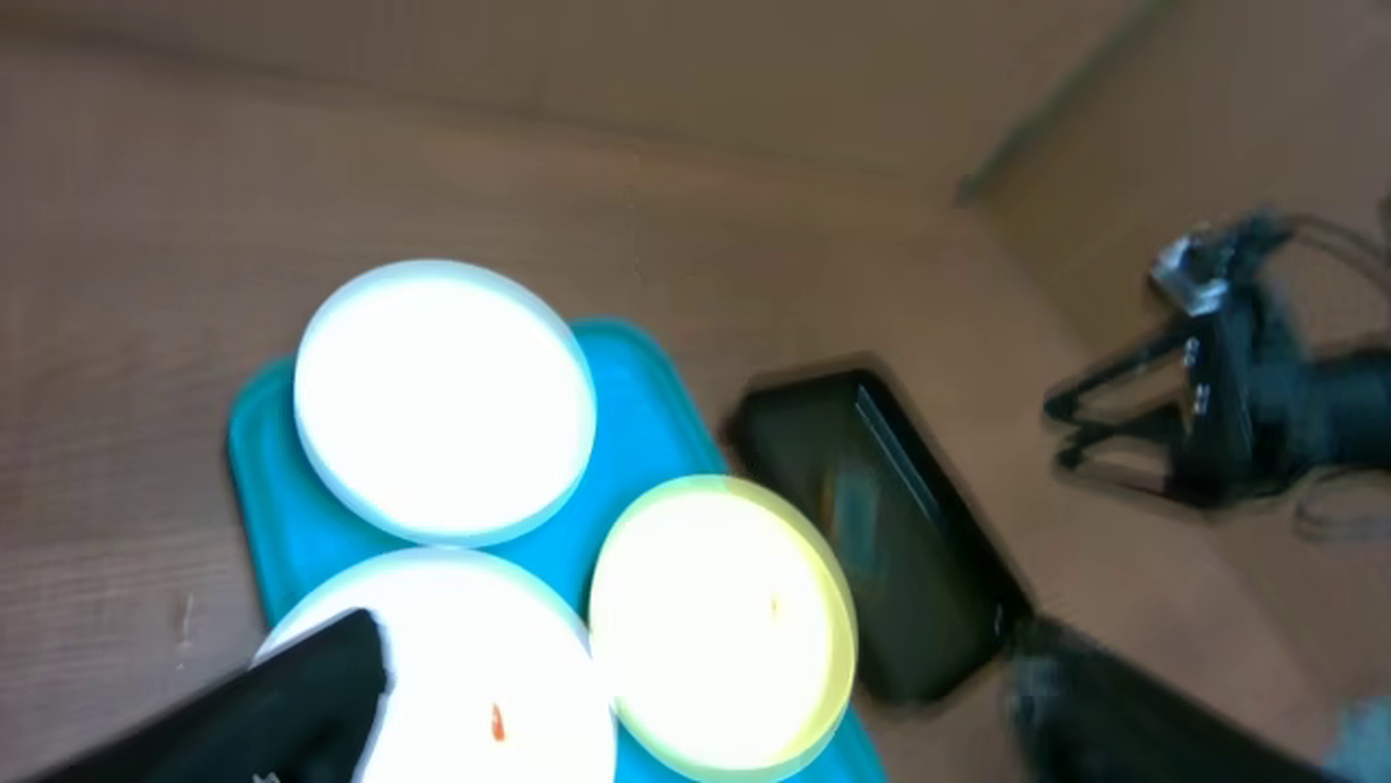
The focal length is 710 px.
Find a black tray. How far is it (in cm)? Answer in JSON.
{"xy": [829, 442], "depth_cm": 62.0}
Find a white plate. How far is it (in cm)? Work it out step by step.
Location: (442, 370)
Edges: (294, 403), (594, 403)
Apparent size = 594 - 294 = 300 px
True size ~ 18.3 cm
Distance from the camera = focal length * true size / apparent size = 710 * 18.3 / 300 = 43.3 cm
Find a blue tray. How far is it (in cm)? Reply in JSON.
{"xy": [311, 540], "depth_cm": 38.5}
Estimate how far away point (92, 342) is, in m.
0.39
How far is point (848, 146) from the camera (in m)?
0.88
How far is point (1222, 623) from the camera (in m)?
0.77
